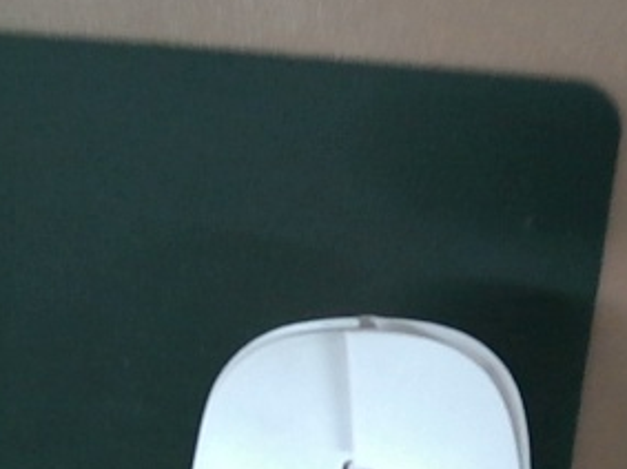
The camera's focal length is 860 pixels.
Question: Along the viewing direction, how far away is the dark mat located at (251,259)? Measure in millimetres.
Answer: 211 millimetres

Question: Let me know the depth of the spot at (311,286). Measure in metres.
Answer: 0.21 metres

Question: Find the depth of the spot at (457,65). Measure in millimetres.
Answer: 194 millimetres

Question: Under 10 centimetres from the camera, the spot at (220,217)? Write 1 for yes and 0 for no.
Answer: 0

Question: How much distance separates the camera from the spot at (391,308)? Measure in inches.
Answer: 8 inches

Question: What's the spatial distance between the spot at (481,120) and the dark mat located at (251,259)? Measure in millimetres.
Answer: 64 millimetres

